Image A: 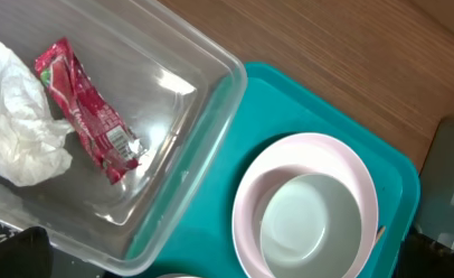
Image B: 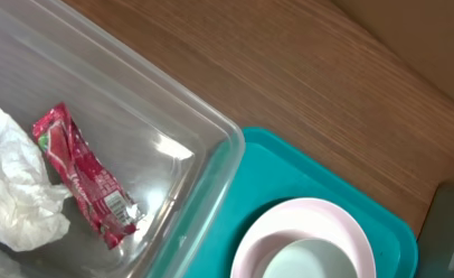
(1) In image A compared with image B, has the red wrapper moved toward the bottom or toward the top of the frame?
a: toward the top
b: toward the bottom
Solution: a
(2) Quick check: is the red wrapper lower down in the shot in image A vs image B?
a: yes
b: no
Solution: b
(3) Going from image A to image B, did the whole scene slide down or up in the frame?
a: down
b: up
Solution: a
